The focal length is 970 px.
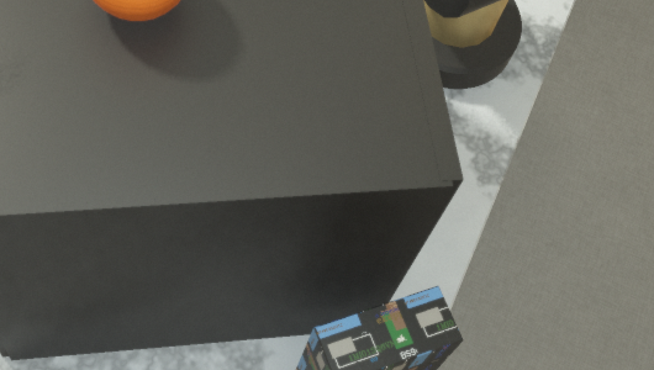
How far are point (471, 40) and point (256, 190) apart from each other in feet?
1.40

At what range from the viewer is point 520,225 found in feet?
5.17

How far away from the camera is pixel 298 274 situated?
67.4 cm

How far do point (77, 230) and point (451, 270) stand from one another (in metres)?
0.40

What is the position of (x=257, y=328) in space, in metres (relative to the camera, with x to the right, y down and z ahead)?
(-0.056, 0.115, 0.778)

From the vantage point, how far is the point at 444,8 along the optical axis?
0.84 m

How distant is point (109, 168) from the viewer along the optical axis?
545 millimetres

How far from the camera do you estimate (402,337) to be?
0.64m

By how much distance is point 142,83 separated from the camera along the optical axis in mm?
572

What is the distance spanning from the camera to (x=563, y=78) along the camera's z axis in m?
1.71

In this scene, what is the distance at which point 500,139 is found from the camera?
922 mm

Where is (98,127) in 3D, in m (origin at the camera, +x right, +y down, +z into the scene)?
(-0.133, -0.033, 0.555)

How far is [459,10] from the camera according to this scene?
0.82 meters

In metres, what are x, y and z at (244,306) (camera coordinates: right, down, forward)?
(-0.061, 0.090, 0.723)
